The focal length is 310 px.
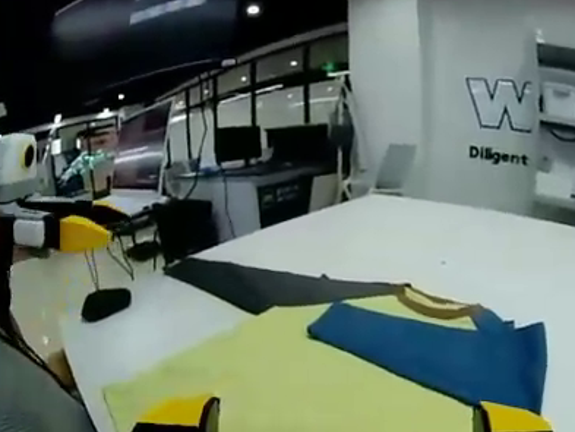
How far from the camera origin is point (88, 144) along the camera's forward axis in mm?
4902

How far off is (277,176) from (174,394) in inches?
87.00

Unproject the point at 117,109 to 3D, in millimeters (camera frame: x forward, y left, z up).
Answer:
(5380, 3499, 2268)

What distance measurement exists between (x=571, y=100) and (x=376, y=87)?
5.336ft

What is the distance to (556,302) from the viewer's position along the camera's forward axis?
13.42 inches

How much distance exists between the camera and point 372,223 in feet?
2.716

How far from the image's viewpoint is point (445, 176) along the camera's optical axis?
2516 mm

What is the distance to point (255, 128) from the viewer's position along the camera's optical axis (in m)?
3.190

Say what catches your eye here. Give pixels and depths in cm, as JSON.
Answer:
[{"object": "dark grey sleeve", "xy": [252, 284], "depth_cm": 50.1}, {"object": "garment", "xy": [332, 409], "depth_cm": 23.7}]

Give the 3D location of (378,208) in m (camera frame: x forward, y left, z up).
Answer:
(0.989, -0.296, 0.028)

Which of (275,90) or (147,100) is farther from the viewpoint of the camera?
(147,100)

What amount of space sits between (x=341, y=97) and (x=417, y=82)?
27.01 inches

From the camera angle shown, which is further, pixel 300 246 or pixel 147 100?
pixel 147 100

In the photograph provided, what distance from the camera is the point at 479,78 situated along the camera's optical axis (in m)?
2.109

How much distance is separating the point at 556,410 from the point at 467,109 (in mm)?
2694

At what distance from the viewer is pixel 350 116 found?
8.536 ft

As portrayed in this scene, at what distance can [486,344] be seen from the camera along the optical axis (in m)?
0.279
